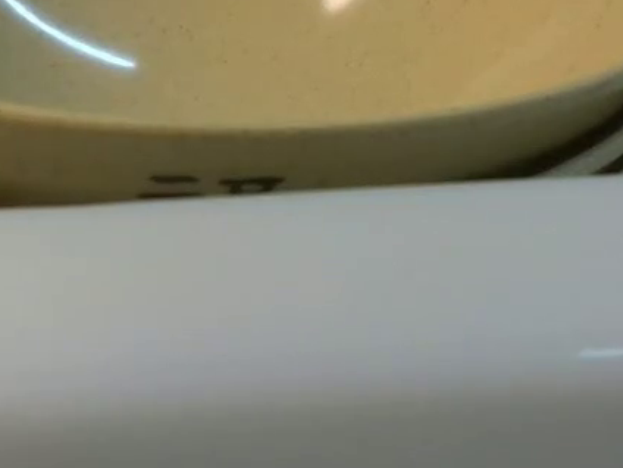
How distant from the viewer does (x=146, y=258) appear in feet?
0.42

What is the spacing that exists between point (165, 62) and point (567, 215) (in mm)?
222

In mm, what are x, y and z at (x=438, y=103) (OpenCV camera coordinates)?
(30, -30, 312)

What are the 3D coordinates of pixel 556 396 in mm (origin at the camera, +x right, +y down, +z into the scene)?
(22, 14, 118)

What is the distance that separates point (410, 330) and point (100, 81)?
224 mm

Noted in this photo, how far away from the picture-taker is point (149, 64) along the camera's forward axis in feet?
1.11

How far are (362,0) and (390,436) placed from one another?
236mm

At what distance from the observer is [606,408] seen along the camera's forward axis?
4.65 inches

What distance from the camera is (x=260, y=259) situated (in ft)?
0.42

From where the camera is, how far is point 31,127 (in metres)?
0.19

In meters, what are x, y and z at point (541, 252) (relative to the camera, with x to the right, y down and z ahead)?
(0.022, 0.002, 0.126)

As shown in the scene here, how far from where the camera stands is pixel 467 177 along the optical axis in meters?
0.21

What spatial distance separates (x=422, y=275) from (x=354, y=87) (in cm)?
20.6

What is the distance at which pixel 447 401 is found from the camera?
0.386 ft

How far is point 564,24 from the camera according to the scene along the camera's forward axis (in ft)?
0.96

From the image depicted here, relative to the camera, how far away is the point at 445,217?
0.13m
